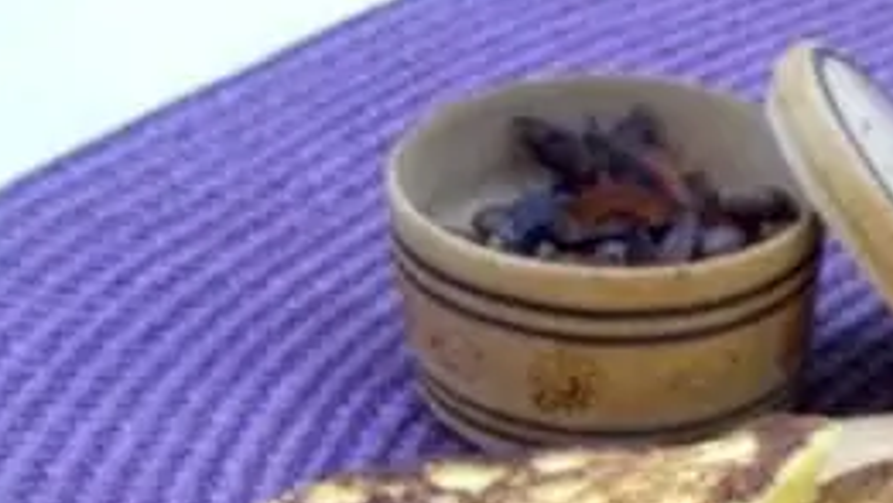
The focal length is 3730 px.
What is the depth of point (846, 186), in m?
0.538
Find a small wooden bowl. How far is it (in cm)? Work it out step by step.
Pixel: (583, 313)
Edge pixels: (391, 241), (812, 326)
Apparent span = sqrt((812 - 391)**2 + (326 - 241)**2) = 429 px
True span ~ 6.3 cm
Depth = focal length * true span / apparent span = 3730 * 6.3 / 429 = 54.8 cm
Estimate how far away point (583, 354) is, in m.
0.539
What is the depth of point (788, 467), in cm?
46.3
